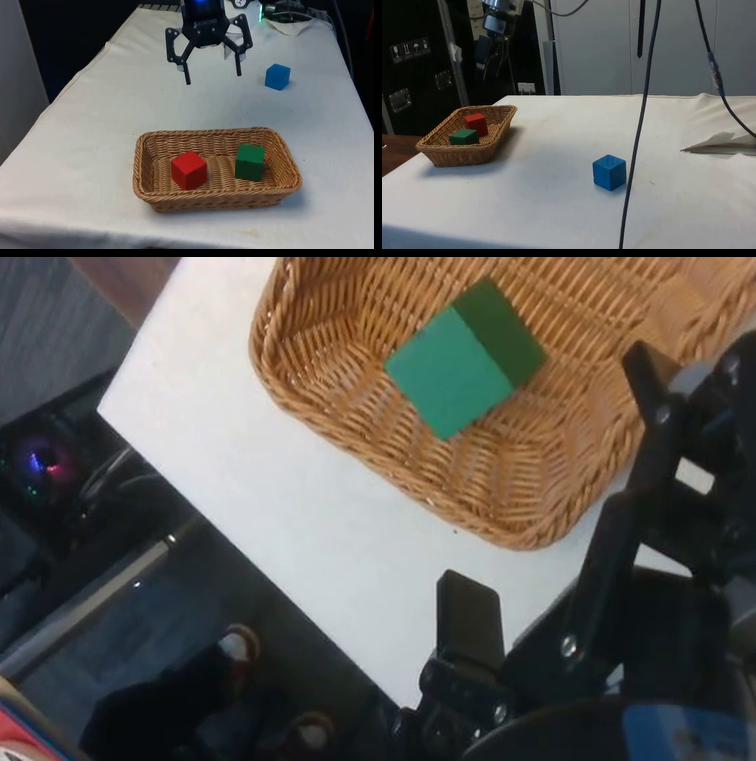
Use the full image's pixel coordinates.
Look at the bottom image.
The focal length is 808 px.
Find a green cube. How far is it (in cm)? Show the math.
Position in the image: (463, 360)
Edge pixels: (411, 403), (518, 318)
Size in pixels = √((518 − 411)² + (403 − 318)²) = 137 px
Physical size ≈ 6.8 cm
Distance from the camera = focal length × physical size ÷ size in pixels = 808 × 6.8 ÷ 137 = 40.1 cm
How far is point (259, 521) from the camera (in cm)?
59.3
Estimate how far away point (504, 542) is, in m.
0.435
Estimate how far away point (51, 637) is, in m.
1.425
